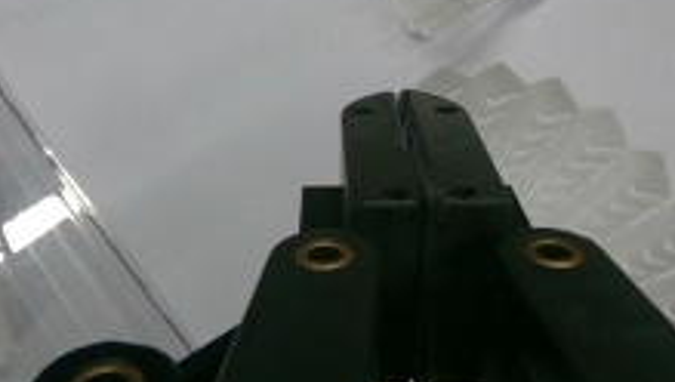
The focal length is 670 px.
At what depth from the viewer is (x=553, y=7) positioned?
33.1cm

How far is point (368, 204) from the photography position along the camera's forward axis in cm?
8.7

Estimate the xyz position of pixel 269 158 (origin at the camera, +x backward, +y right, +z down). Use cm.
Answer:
(-27.4, -2.8, -1.3)

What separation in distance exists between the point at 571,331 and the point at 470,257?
0.023 m

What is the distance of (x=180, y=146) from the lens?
26.9 cm

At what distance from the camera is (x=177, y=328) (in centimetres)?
24.4

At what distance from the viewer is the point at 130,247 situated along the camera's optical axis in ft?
0.824

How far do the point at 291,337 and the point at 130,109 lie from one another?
0.224 meters

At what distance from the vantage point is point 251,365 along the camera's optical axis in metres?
0.062

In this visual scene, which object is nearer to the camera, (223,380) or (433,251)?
(223,380)

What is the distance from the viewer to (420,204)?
0.088 m

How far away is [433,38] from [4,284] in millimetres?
206

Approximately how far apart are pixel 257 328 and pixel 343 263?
15 millimetres

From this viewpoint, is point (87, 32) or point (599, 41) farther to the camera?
point (599, 41)

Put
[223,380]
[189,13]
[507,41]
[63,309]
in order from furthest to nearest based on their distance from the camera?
[507,41]
[189,13]
[63,309]
[223,380]

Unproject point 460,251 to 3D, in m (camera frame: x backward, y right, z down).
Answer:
(-0.087, 0.016, 0.008)

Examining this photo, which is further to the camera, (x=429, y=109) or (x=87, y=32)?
(x=87, y=32)

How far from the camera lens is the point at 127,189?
25.9cm

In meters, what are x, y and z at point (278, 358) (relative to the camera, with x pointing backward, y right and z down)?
(-0.063, -0.005, 0.016)

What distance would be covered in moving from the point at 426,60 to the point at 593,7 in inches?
3.94

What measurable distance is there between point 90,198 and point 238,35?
9.4 cm

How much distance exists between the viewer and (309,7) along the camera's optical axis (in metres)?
0.304

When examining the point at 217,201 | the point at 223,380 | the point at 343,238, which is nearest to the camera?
the point at 223,380
